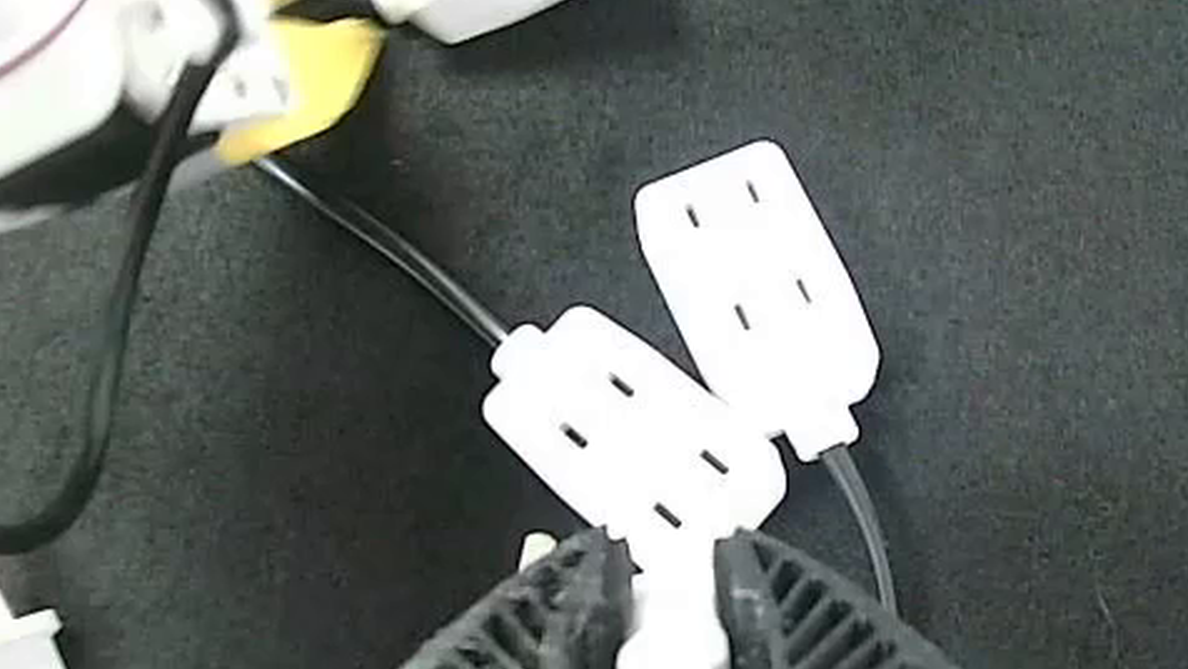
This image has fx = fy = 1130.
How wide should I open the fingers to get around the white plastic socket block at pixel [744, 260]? 0.03 metres
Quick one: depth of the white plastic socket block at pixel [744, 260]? 0.20 metres
